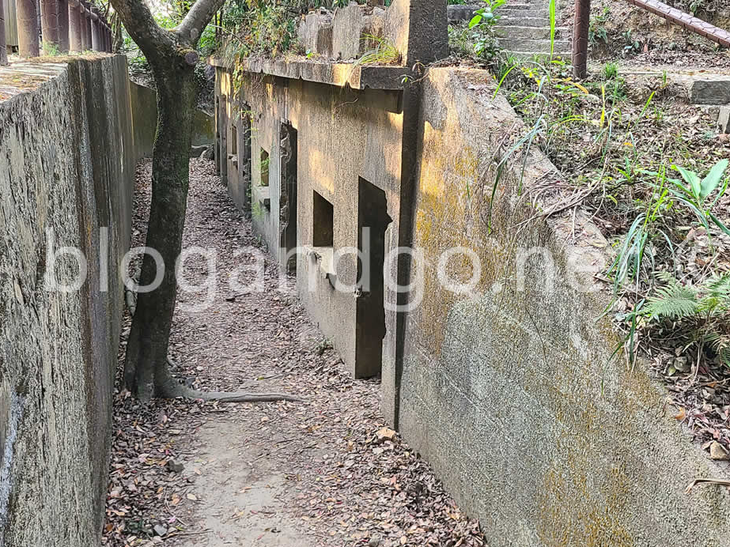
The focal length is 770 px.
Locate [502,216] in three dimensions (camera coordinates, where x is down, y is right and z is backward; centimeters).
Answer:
(-31, 75, -411)

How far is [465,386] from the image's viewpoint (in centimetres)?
470

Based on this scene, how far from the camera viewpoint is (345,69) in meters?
5.77

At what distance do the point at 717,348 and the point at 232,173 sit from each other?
1334 cm

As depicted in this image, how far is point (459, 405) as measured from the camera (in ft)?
15.7

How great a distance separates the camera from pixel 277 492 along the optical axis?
534 cm

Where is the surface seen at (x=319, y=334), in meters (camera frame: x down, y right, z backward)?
(0.66, -0.48, -8.24)

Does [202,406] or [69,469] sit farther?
[202,406]

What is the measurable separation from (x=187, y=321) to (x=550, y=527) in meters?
5.87

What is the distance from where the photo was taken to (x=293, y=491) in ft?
17.5

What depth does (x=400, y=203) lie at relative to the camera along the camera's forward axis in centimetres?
561

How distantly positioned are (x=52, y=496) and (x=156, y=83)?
14.7 ft

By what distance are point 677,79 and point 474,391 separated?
8.91 ft

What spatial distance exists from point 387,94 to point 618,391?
3.22 m

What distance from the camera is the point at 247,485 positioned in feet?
17.8

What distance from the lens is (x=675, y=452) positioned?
2.65 m

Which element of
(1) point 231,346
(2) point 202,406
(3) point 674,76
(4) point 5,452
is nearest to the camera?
(4) point 5,452

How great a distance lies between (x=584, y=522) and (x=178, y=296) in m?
7.04

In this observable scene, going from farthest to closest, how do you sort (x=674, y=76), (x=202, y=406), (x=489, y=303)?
1. (x=202, y=406)
2. (x=674, y=76)
3. (x=489, y=303)

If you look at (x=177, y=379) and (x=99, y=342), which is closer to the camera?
(x=99, y=342)

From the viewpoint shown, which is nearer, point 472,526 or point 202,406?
point 472,526

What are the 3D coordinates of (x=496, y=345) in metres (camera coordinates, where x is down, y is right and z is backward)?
(0.40, 0.73, -4.25)

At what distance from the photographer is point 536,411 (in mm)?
3748
